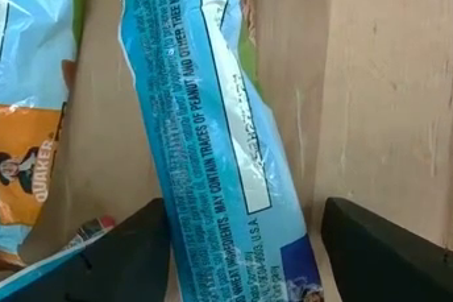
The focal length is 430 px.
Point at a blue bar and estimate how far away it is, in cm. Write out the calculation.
Position in the image: (220, 162)
Opposite edges: (155, 167), (280, 141)
Size in pixels = √((280 − 155)² + (167 − 141)²) = 128 px
Actual size ≈ 2.6 cm
Depth = focal length × actual size / size in pixels = 430 × 2.6 / 128 = 8.7 cm
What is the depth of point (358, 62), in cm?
10.0
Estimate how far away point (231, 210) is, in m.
0.084
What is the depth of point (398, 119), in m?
0.100
